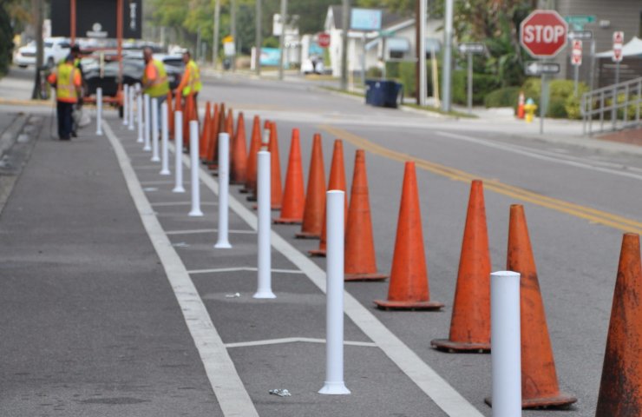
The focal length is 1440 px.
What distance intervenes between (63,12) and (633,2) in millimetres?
22341

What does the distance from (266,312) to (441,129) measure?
2859 cm

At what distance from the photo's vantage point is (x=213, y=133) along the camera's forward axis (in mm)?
21734

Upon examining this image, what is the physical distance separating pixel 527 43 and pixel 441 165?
14.3m

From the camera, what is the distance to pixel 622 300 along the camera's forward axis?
555cm

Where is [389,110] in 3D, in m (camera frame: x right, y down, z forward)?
(2.51, -3.55, 52.22)

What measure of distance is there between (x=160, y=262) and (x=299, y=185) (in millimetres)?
2762

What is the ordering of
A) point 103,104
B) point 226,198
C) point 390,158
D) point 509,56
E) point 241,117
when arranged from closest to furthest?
point 226,198 < point 241,117 < point 390,158 < point 103,104 < point 509,56

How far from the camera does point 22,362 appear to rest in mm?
7539

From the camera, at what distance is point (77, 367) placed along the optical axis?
7434 millimetres

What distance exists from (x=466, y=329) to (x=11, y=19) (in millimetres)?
50564

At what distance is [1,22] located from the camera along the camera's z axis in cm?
3956

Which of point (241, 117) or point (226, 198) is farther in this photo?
point (241, 117)

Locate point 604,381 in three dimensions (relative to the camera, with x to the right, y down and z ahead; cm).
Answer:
(112, 69, 569)

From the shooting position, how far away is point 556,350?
8.14 metres

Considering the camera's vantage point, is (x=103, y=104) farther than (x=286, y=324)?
Yes

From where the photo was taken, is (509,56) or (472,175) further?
(509,56)

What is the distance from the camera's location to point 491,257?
12133 millimetres

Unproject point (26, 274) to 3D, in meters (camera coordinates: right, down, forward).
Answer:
(-2.20, 0.49, 10.74)

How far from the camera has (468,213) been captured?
8008 millimetres

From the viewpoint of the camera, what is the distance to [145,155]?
2366 cm

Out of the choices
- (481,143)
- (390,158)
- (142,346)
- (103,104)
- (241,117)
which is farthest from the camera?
(103,104)

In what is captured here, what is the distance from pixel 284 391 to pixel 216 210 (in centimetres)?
884
